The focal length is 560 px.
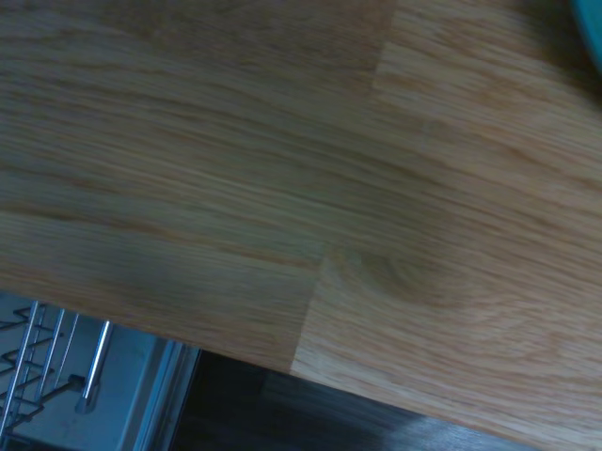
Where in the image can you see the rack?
(38, 362)

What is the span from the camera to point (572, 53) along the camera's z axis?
218mm

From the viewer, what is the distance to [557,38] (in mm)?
218

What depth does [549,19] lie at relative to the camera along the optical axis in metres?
0.218
